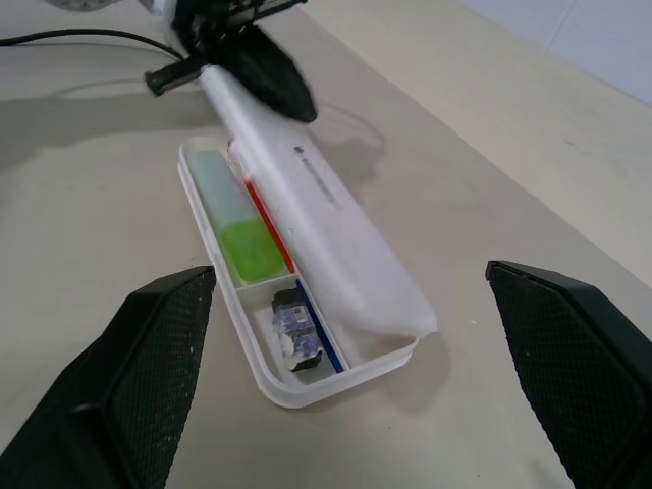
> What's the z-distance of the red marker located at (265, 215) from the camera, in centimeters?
approx. 23.8 centimeters
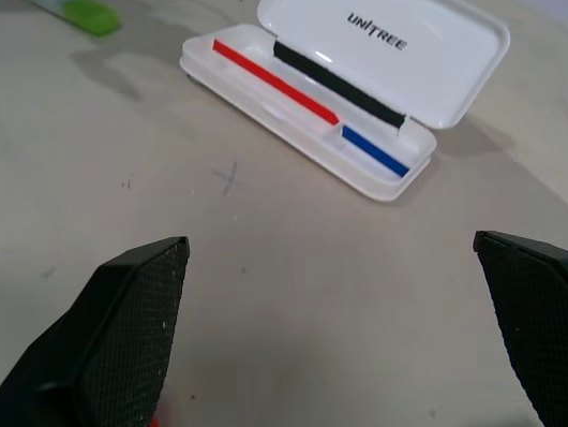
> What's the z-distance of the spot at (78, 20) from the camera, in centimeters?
approx. 32.7 centimeters
